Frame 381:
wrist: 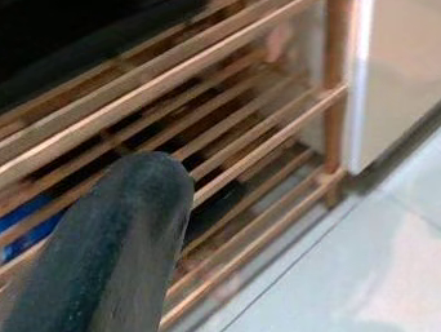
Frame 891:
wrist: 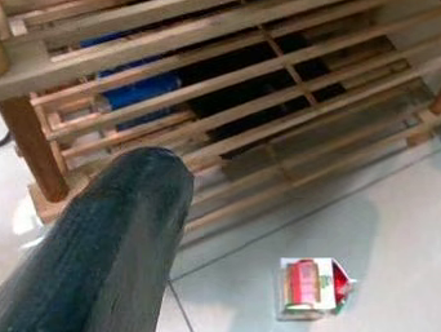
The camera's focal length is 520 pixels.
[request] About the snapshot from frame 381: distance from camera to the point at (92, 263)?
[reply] ~6.7cm
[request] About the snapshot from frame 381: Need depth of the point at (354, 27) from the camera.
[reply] ~68.6cm
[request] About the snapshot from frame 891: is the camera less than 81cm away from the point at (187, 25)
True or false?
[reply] true
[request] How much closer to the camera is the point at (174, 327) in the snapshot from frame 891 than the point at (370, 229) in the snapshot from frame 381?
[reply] 17.1cm
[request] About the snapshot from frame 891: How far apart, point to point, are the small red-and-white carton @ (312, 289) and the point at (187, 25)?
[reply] ~44.9cm
